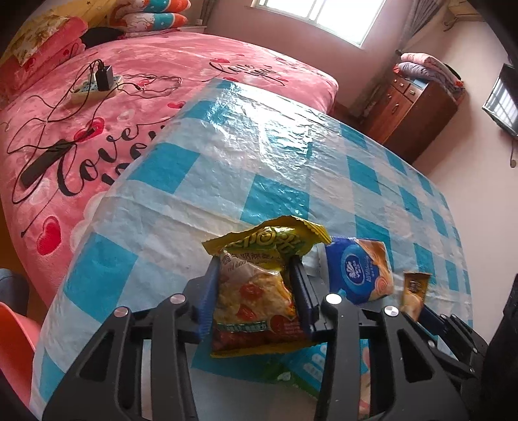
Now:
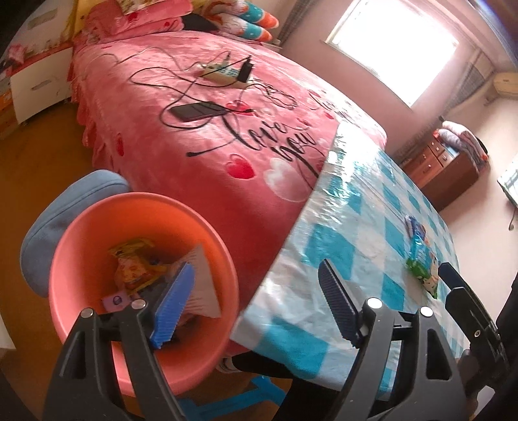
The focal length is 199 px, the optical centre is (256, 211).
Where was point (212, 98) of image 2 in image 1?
[65, 134]
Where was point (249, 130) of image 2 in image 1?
[83, 162]
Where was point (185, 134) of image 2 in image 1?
[22, 209]
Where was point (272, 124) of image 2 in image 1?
[120, 133]
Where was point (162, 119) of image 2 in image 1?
[13, 195]
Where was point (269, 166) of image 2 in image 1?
[81, 216]
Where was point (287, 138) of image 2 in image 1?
[133, 146]
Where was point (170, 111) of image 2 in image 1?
[20, 180]
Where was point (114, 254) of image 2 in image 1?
out of view
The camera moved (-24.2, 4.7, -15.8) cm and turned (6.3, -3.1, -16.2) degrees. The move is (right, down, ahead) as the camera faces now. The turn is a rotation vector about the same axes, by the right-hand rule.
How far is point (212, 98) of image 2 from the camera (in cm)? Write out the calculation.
In image 1: (65, 134)
Lens distortion: too large to triangulate
Depth by eye ≈ 46.3 cm
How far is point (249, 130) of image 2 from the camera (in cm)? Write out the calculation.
In image 1: (83, 162)
Lens distortion: too large to triangulate
Depth by eye ≈ 42.8 cm
